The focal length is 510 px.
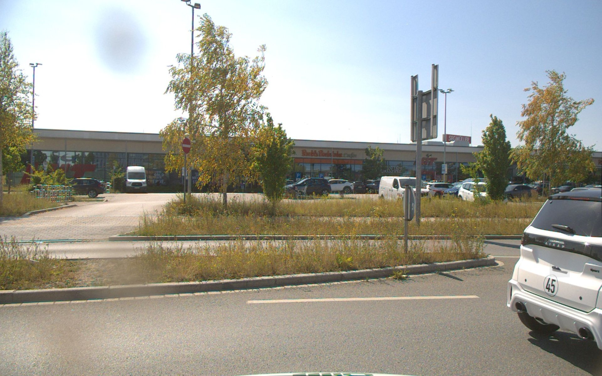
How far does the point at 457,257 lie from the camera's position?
8962 mm

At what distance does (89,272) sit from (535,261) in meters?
6.07

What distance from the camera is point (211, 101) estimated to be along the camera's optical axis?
21027 mm

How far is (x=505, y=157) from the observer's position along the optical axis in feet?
92.5

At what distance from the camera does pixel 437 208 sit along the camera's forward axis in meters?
20.5

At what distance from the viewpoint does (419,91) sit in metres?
15.7

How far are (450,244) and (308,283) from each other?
341 centimetres

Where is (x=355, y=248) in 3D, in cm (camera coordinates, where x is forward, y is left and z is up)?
(814, -79, -97)

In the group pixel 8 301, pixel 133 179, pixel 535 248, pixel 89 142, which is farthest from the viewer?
pixel 89 142

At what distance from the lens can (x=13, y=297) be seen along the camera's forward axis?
586 centimetres

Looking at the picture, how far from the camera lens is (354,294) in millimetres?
6685

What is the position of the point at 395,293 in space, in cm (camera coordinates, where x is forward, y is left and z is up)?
(671, -119, -138)

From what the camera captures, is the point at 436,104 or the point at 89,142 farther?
the point at 89,142

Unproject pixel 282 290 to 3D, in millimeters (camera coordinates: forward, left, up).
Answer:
(6744, 317, -1346)

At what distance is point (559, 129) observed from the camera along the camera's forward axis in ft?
74.0

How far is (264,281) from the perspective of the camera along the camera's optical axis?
688 centimetres

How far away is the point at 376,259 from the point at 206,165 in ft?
44.5

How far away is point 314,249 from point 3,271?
4294 mm

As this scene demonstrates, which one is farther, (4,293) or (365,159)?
(365,159)

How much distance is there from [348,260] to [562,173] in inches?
727

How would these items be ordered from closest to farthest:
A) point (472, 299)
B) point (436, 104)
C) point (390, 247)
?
point (472, 299)
point (390, 247)
point (436, 104)

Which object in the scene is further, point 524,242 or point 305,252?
point 305,252

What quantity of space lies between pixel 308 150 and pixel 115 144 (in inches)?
987
